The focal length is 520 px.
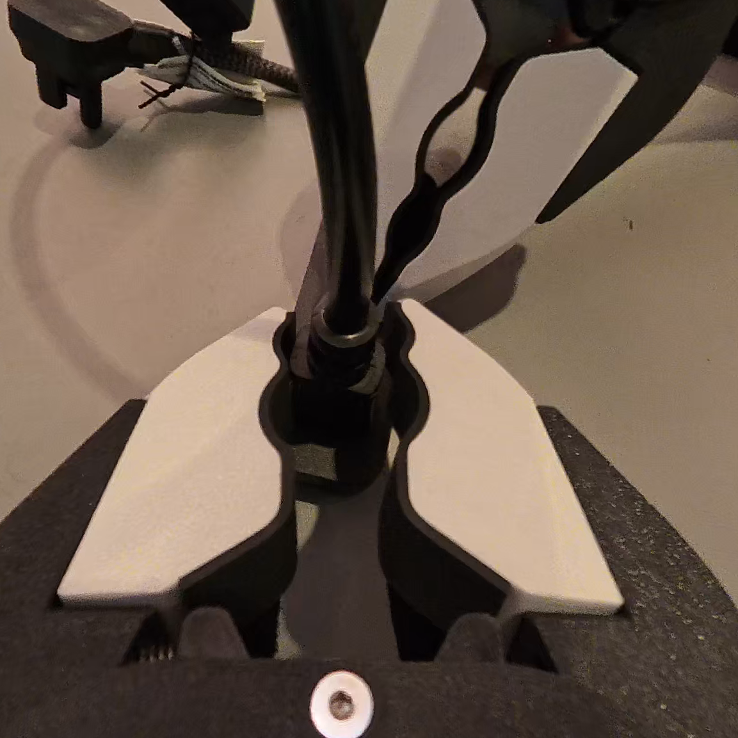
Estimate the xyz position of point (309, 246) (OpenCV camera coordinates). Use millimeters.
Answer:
(-24, -50, 201)

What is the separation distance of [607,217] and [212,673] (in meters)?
0.23

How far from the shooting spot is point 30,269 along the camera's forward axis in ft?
0.60

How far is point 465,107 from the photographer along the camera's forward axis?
0.23 metres

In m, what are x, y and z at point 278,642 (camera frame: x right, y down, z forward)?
(-0.027, 0.079, 0.154)

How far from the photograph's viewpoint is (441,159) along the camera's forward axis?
22.2cm

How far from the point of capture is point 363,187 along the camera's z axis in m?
0.08

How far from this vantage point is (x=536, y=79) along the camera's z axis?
126 mm

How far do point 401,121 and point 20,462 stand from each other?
15.6cm

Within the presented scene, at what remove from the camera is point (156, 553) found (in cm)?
6.7

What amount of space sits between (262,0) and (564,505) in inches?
10.93

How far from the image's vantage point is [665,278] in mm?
212

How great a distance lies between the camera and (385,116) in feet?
0.43

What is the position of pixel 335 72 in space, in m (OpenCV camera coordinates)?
(-0.004, -0.036, 0.061)

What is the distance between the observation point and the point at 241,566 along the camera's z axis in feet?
0.22
